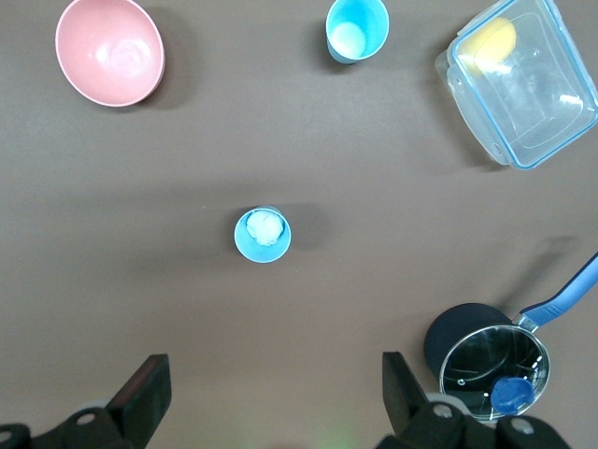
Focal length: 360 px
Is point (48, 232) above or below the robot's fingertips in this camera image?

above

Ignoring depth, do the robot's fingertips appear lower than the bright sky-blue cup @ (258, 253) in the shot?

yes

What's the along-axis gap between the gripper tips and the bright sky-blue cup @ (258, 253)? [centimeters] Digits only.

38

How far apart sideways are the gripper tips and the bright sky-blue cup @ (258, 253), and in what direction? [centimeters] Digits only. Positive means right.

-5

